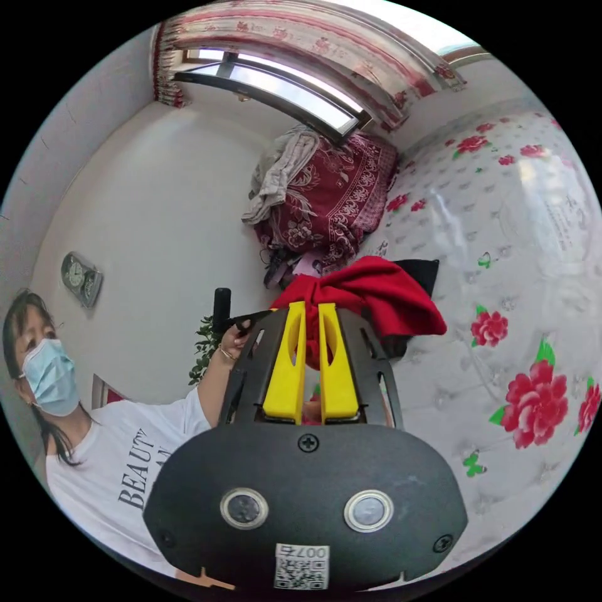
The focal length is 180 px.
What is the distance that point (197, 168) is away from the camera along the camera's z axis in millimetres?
962

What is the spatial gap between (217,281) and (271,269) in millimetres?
385

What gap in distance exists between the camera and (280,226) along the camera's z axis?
2.836 ft

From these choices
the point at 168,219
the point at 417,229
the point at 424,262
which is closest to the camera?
the point at 424,262

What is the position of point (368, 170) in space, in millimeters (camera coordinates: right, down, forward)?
(415, -839, 849)

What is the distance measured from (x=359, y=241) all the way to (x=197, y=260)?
1.01 metres

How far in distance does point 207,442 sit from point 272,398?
0.096ft

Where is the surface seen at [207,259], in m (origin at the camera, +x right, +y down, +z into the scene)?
(-0.633, -0.317, 1.056)

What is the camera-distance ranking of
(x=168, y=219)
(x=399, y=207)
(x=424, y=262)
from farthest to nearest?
(x=168, y=219), (x=399, y=207), (x=424, y=262)

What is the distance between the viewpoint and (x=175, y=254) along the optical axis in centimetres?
96.6

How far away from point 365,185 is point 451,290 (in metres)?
0.84

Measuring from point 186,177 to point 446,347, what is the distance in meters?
1.71

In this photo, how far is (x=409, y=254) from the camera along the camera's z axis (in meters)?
0.53

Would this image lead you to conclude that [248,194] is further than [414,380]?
Yes

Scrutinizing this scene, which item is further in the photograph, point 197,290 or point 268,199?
point 197,290

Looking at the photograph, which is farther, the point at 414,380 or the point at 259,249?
the point at 259,249

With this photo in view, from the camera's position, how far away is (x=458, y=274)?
34.0 cm

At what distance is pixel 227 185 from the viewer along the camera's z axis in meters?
1.07

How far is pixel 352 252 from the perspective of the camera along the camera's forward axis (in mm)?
844

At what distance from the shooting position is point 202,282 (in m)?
1.05

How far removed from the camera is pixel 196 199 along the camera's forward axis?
992 mm

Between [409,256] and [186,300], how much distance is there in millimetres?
1235

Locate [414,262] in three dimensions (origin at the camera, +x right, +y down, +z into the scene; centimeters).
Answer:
(33.9, -13.2, 45.1)
